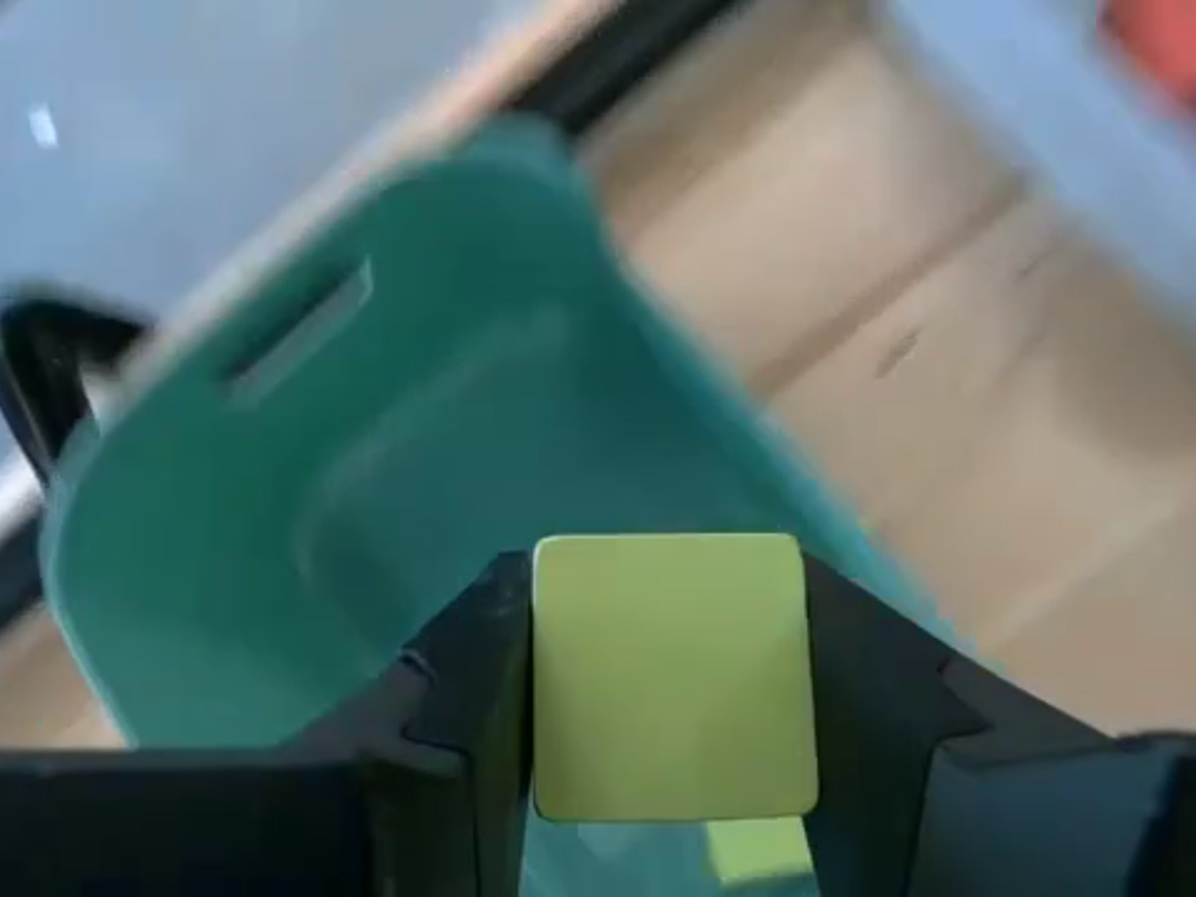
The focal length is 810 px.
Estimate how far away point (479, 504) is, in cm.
23.4
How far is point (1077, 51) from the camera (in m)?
0.168
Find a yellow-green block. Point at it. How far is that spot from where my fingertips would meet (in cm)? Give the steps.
Where the fingertips would meet: pixel (658, 597), depth ≈ 11.0 cm
Yellow-green block: pixel (673, 723), depth ≈ 8.3 cm
Forward = object depth − fingertip depth = 8.3 − 11.0 = -2.7 cm
Right of the fingertips ≈ -0.1 cm
Down from the fingertips ≈ 0.9 cm
Straight-line distance = √(forward² + right² + down²) = √((-2.7)² + (-0.1)² + 0.9²) = 2.8 cm
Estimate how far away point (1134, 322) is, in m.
0.210
